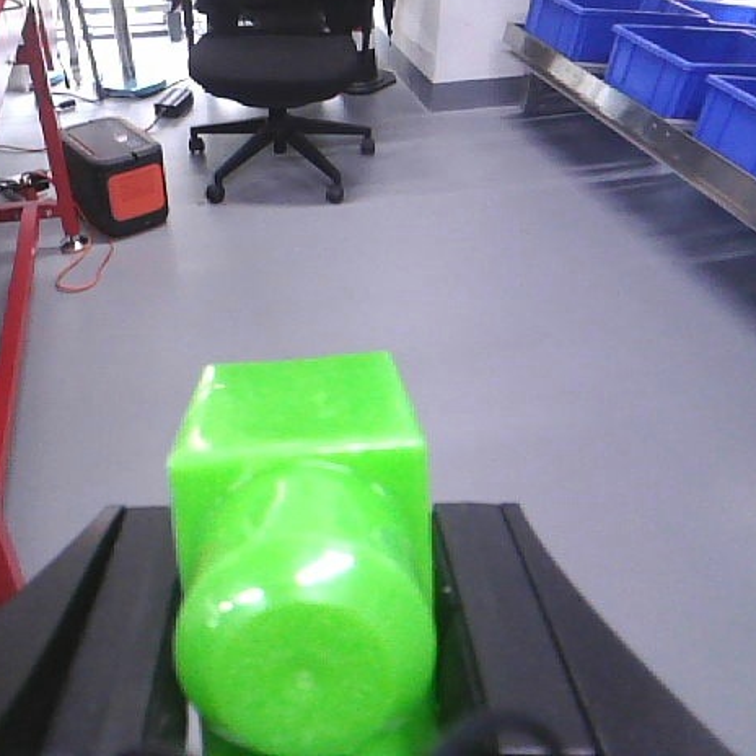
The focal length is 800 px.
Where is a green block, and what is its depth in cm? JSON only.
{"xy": [298, 530], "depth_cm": 8.7}
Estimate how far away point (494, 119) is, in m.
2.925
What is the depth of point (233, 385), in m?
0.113
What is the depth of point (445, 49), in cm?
288.1
